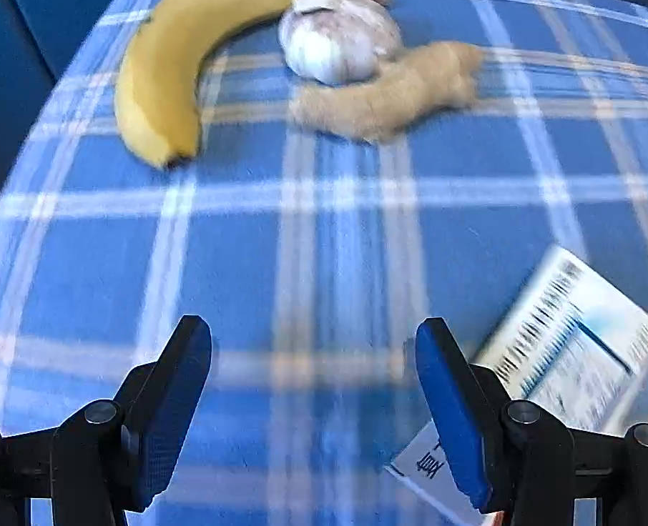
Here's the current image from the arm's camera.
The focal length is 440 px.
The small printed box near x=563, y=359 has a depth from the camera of 116 mm.
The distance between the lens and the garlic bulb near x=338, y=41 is 171 mm.
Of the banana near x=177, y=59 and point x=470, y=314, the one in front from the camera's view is point x=470, y=314.
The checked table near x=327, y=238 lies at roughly 159 mm from the camera.
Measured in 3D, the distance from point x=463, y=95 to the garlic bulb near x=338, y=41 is 59 mm.
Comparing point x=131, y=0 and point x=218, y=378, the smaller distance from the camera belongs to point x=218, y=378.
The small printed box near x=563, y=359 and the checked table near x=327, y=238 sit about 91 mm from each other.
